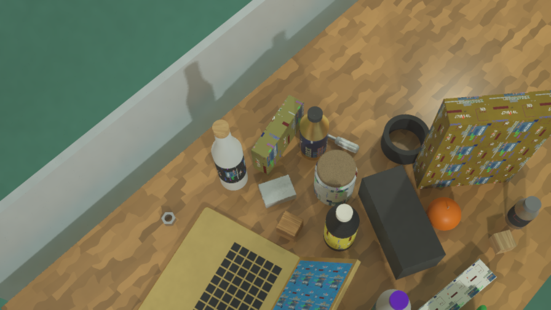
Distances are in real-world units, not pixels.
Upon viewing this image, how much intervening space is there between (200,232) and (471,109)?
0.575 meters

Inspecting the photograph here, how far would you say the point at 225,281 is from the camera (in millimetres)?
1085

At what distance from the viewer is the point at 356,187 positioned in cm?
117.3

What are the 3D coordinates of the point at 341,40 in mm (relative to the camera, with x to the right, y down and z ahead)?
(160, -278, 1339)

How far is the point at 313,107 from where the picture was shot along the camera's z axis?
1080mm

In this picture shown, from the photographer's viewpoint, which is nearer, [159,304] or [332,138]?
[159,304]

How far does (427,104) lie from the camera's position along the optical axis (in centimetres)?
125.4

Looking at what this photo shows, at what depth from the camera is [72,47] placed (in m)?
2.345

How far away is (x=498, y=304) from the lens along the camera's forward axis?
1059 mm

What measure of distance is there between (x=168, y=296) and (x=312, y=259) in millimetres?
290

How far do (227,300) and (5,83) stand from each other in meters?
1.686

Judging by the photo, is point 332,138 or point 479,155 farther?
point 332,138

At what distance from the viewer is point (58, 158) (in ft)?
3.429

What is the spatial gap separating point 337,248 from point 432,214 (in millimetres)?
199

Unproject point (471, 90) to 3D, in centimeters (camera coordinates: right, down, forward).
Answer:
(45.1, -14.9, 126.5)

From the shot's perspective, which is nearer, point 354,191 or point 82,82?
point 354,191

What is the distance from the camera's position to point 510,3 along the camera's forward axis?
1.368 m
